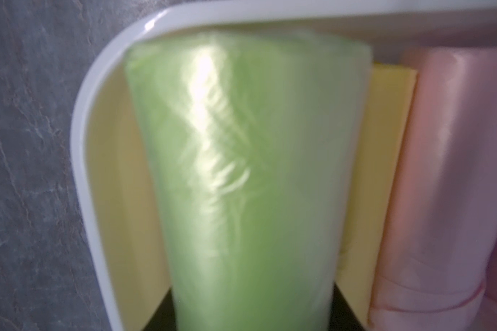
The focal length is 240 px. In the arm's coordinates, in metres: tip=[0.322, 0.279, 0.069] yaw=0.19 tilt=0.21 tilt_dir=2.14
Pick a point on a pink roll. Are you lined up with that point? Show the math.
Pink roll: pixel (484, 92)
Where the gripper would land: (258, 193)
Error right in the picture ≈ 0.076 m
Error up in the picture ≈ 0.065 m
Picture right, in the arm's axes = (cos(yaw), sin(yaw)) = (cos(0.19), sin(0.19)) = (0.982, 0.189)
Picture up, in the arm's axes = (-sin(yaw), cos(yaw)) = (-0.189, 0.982)
Move = error right × picture right + error up × picture up = 0.076 × (0.982, 0.189) + 0.065 × (-0.189, 0.982) = (0.062, 0.078) m
New position = tip + move = (0.322, 0.279) + (0.062, 0.078) = (0.384, 0.357) m
Length of the move = √(0.062² + 0.078²) = 0.100 m
Lined up (within 0.02 m)? 0.100 ≥ 0.02, so no
